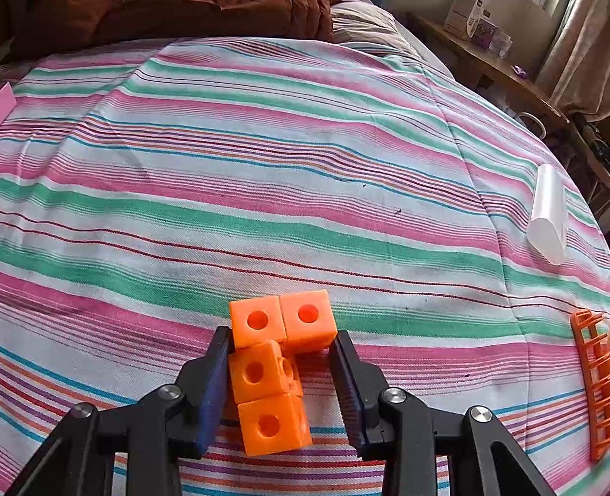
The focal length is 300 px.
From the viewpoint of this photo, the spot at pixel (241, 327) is 0.107 metres away.
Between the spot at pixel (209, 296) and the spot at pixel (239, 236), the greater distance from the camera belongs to the spot at pixel (239, 236).
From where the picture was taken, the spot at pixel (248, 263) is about 0.143 metres away.
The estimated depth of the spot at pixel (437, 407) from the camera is 0.119 metres.
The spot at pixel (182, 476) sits 0.082 metres from the camera.
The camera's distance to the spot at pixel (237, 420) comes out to 0.101 metres.
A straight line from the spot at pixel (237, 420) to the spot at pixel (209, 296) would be 0.056 metres long.
